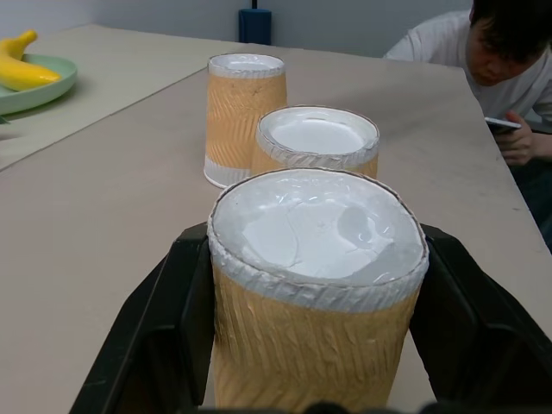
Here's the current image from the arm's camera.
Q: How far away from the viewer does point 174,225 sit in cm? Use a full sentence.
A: Looking through the camera, point 174,225 is about 21.5 cm away.
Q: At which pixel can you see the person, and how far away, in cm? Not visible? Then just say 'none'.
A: 496,60, 75.9 cm
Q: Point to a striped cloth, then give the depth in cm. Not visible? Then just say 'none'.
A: none
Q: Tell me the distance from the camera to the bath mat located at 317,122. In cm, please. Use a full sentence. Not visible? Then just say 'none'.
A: none
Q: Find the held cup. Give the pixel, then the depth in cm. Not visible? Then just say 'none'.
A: 318,260, 7.3 cm
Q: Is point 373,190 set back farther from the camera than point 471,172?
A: no
